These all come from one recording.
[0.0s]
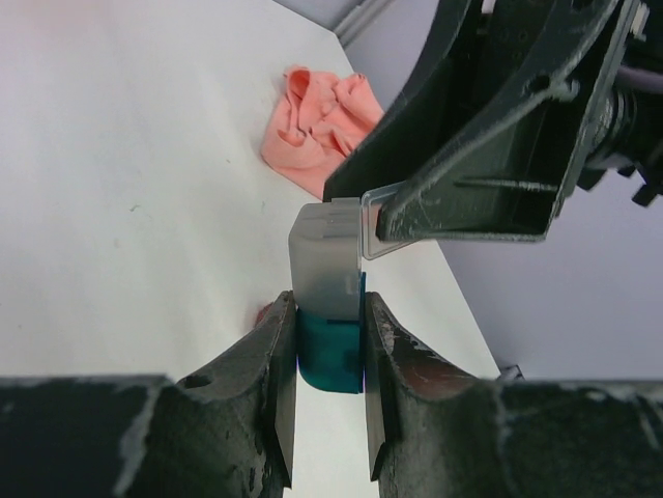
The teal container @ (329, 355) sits 5 inches from the camera.
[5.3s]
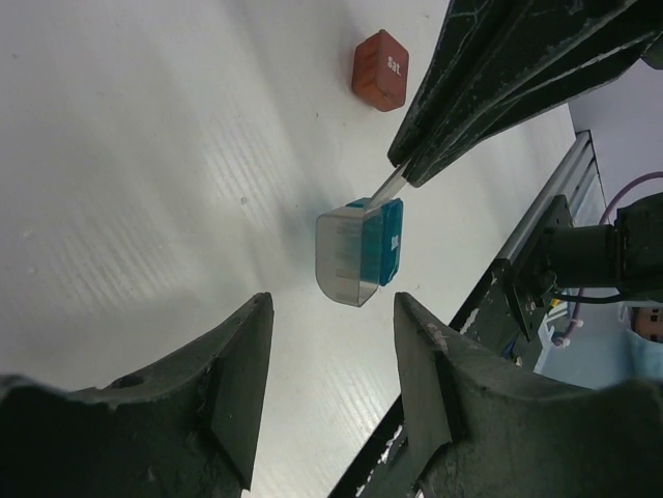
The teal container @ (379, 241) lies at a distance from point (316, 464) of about 5 inches.
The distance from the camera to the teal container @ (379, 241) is 7 inches.
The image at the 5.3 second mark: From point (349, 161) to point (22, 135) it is 6 inches.
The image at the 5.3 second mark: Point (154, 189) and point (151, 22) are 3 inches apart.
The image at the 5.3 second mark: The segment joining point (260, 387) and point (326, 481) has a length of 5 inches.
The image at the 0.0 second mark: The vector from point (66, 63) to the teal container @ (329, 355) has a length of 14 inches.
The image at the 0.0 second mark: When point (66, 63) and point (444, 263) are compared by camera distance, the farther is point (444, 263).
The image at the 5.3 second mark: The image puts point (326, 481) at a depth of 8 inches.
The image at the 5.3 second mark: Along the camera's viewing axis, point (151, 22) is 6 inches out.
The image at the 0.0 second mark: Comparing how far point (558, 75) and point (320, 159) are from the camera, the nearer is point (558, 75).
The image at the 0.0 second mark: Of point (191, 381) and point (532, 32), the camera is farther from point (532, 32).
